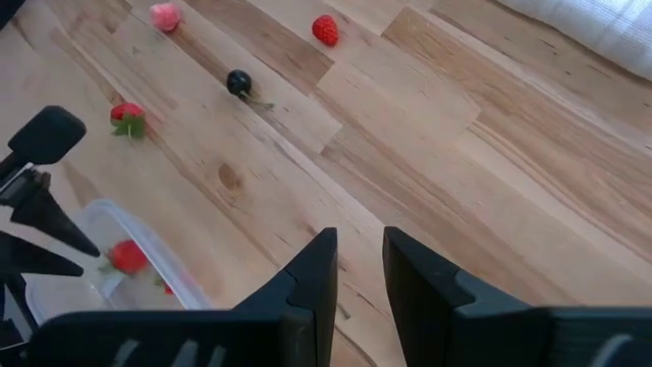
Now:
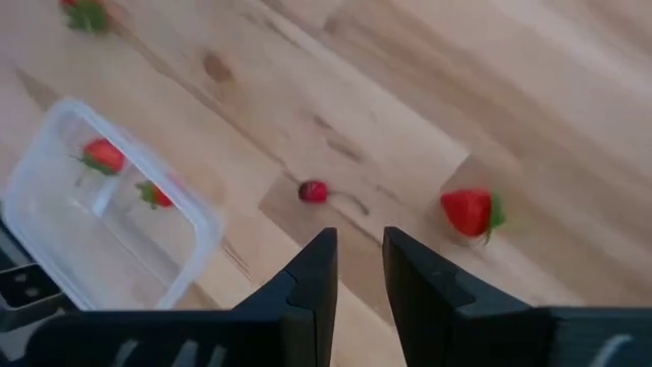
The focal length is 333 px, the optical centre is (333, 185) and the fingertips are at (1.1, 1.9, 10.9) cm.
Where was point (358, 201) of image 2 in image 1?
[341, 307]
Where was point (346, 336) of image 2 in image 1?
out of view
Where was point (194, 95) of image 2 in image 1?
[208, 198]
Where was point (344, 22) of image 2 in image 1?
[338, 152]
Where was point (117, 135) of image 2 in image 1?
[137, 229]
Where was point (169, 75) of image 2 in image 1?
[190, 180]
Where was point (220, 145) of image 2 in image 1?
[225, 243]
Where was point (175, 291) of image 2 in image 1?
out of view
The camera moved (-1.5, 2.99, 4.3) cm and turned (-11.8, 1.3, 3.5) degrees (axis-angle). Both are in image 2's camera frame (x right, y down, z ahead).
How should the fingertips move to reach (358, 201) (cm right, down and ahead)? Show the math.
Match in image 1: (341, 307)
Lens distortion: small
Without the rotation = (341, 307) rotated by (11.8, -1.3, -3.5) degrees = (338, 233)
Disparity in y = 233 - 201 = 32 px
Pixels from centre = 233 - 185 = 48 px
Depth = (focal length * move down - pixels from centre * move ahead) / disparity = (333 * 2.99 - 48 * 4.3) / 32 = (995.67 - 206.4) / 32 = 789.27 / 32 = 24.7 cm
Right of the camera = (x - centre x) * depth / focal length = (358 - 333) * 24.7 / 333 = 1.9 cm
Down from the camera = (y - centre y) * depth / focal length = (201 - 185) * 24.7 / 333 = 1.2 cm
From the fingertips = (right, down, depth) - fingertips = (1.9, 1.2, 24.7) - (1.1, 1.9, 10.9) = (0.8, -0.7, 13.8) cm
Between the fingers? no
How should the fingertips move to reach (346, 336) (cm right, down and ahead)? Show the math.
Match in image 1: out of view, so can't triangulate
Depth by eye ≈ 25.5 cm
Right of the camera ≈ 1.1 cm
Down from the camera ≈ 11.7 cm
From the fingertips = (right, down, depth) - fingertips = (1.1, 11.7, 25.5) - (1.1, 1.9, 10.9) = (0.0, 9.8, 14.6) cm
Between the fingers? no
